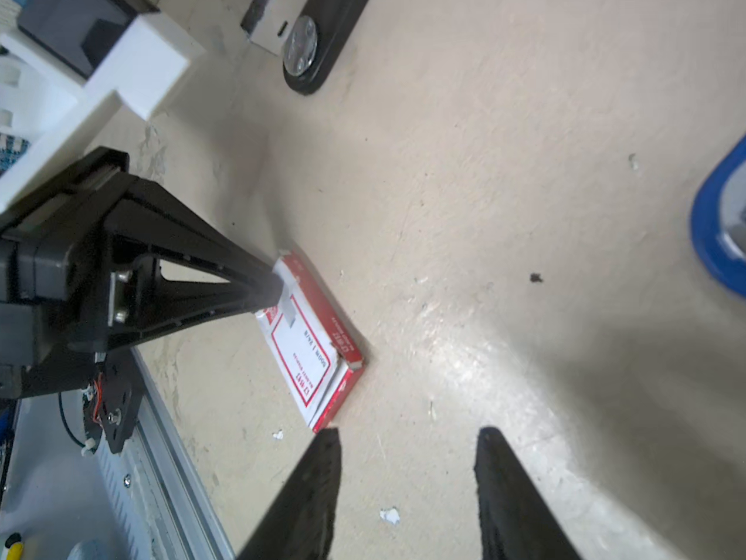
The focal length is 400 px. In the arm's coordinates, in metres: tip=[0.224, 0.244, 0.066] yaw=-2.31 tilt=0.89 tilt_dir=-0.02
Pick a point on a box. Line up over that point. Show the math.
Box: at (318, 357)
Going straight down, the gripper lands at: (503, 406)
Offset right in the image ≈ -0.089 m
Offset up in the image ≈ 0.010 m
Image right, in the arm's axes = (cos(yaw), sin(yaw)) = (cos(-2.31), sin(-2.31)) = (-0.674, -0.739)
Image up, in the arm's axes = (-sin(yaw), cos(yaw)) = (0.739, -0.674)
Move = offset right * image right + offset up * image up = -0.089 * (-0.674, -0.739) + 0.010 * (0.739, -0.674) = (0.067, 0.059) m
Target = tip + move = (0.224, 0.244) + (0.067, 0.059) = (0.291, 0.303) m
Length of the move = sqrt(0.067^2 + 0.059^2) = 0.089 m
Lined up before the move (within 0.02 m)? 0.089 >= 0.02, so no
